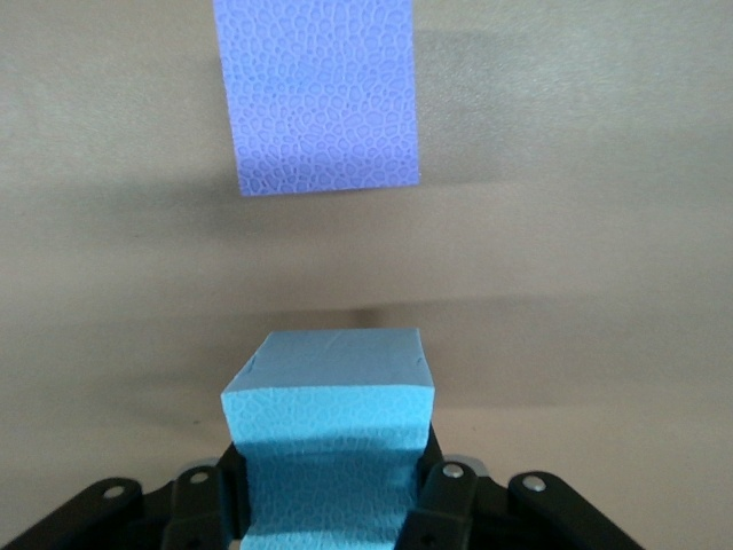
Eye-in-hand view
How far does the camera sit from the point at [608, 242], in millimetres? 201 mm
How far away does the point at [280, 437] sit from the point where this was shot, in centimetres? 13.5 cm
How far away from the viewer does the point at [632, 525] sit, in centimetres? 24.4 cm
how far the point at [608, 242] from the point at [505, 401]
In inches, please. 3.6 in
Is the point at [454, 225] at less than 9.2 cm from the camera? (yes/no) No
